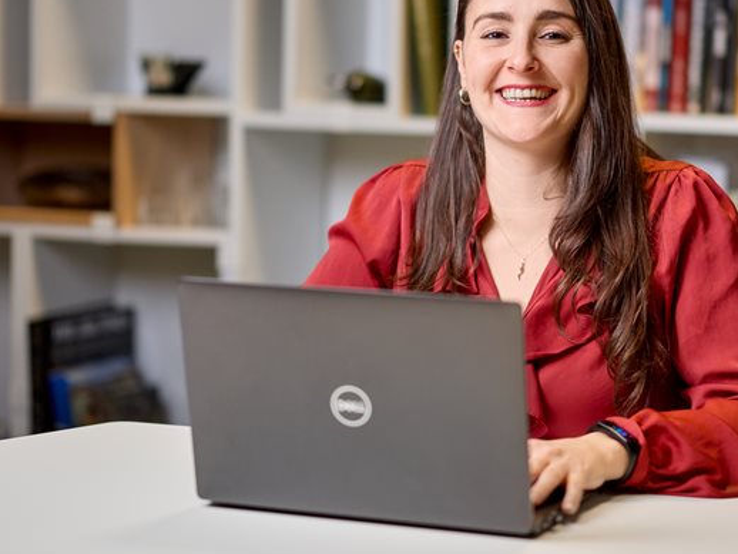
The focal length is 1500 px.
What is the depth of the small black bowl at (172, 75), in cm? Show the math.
Edges: (139, 61), (205, 64)
Real size ≈ 15.1 cm
Apparent size = √((205 − 139)² + (64 − 61)²) = 66 px
Distance from the camera = focal length × real size / apparent size = 1500 × 15.1 / 66 = 343.2 cm
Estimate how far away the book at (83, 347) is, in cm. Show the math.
Edges: (54, 311), (53, 428)
Real size ≈ 27.7 cm
Apparent size = √((54 − 53)² + (428 − 311)²) = 117 px
Distance from the camera = focal length × real size / apparent size = 1500 × 27.7 / 117 = 355.1 cm
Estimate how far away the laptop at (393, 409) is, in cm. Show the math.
Edges: (181, 283), (563, 519)
Real size ≈ 39.6 cm
Apparent size = √((563 − 181)² + (519 − 283)²) = 449 px
Distance from the camera = focal length × real size / apparent size = 1500 × 39.6 / 449 = 132.3 cm
